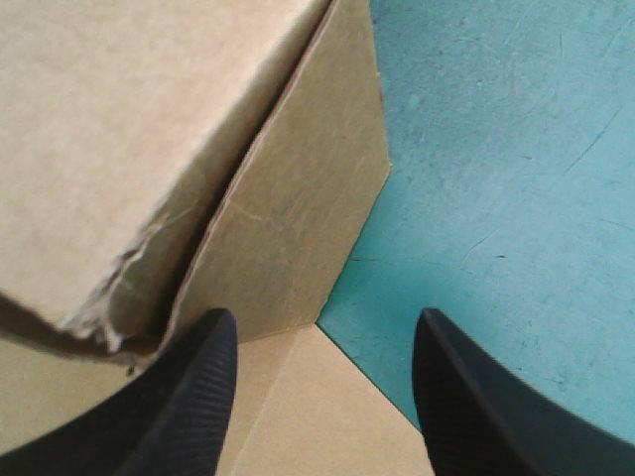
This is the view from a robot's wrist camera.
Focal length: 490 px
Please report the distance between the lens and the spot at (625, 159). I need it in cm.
25.6 centimeters

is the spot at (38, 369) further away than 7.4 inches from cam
yes

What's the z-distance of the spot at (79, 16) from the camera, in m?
0.101 meters

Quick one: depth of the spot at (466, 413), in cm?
8.4 centimeters

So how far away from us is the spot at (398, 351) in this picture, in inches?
10.6 inches

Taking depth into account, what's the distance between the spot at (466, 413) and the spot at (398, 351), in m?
0.189 meters

